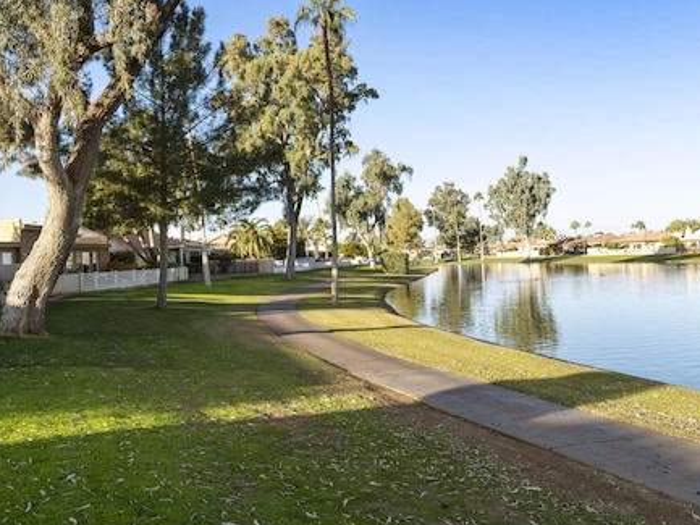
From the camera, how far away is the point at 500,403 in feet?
37.5

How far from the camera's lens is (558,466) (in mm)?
8069

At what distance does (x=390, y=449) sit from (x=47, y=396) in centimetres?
527

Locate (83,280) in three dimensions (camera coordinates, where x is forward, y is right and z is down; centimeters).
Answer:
(3685, -1566, 103)

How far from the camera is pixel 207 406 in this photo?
386 inches

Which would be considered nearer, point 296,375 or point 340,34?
point 296,375

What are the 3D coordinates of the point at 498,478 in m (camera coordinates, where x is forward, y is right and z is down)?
(7.27, 1.67, 2.43)

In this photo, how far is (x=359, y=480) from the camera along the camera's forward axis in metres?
6.82

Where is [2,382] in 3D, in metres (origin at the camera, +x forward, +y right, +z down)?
(10.49, -5.79, 1.99)

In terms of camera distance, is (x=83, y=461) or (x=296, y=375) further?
(x=296, y=375)

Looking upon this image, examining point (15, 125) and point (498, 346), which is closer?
point (15, 125)

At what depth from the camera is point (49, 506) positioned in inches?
208

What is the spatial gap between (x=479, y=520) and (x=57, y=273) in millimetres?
13764

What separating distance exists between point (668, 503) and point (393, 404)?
5.13 meters

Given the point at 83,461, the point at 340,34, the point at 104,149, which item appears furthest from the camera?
the point at 340,34

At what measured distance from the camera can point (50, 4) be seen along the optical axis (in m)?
14.1

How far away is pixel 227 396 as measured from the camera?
1068cm

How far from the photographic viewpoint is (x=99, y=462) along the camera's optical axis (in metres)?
6.55

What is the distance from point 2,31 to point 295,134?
3502 centimetres

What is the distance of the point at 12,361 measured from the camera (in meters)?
12.8

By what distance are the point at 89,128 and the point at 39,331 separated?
543cm

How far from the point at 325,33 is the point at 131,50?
812 inches

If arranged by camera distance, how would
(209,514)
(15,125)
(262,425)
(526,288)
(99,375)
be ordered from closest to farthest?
1. (209,514)
2. (262,425)
3. (99,375)
4. (15,125)
5. (526,288)
